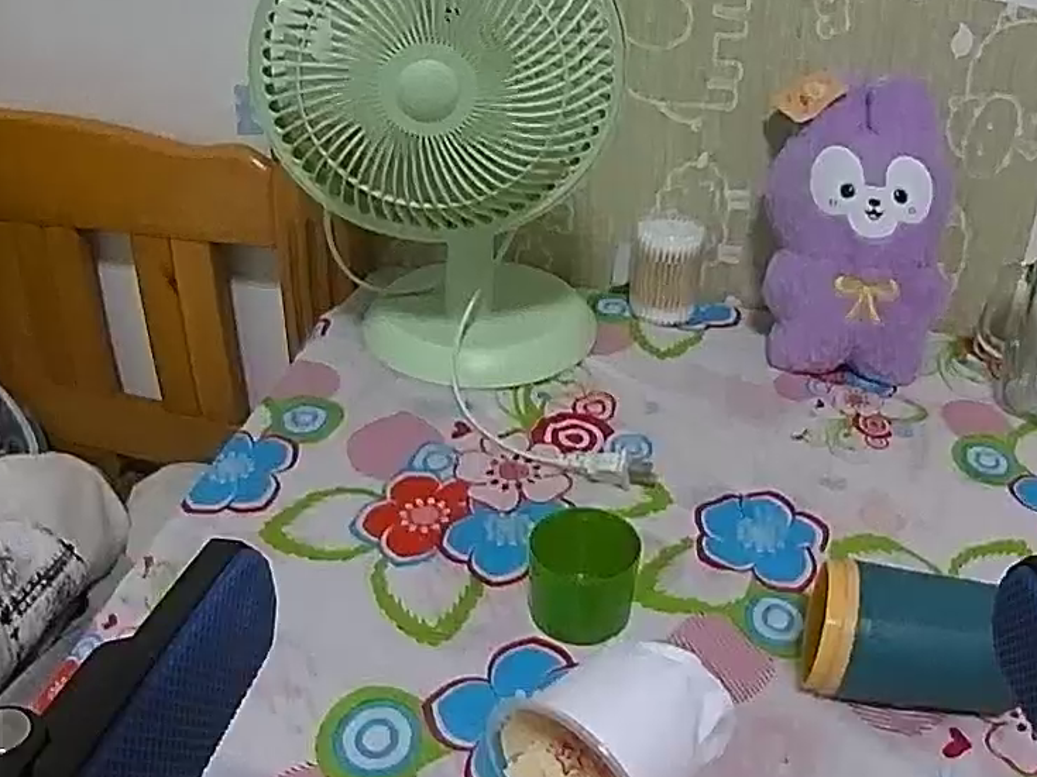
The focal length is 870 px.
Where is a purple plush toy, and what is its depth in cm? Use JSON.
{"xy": [857, 240], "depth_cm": 59.4}
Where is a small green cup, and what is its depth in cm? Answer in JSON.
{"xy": [586, 574], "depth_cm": 40.6}
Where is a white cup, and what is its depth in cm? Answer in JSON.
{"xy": [607, 743], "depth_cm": 26.4}
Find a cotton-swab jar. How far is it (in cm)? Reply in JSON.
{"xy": [670, 271], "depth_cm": 67.2}
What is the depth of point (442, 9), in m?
0.436
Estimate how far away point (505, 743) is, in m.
0.302
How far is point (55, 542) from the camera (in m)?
0.529
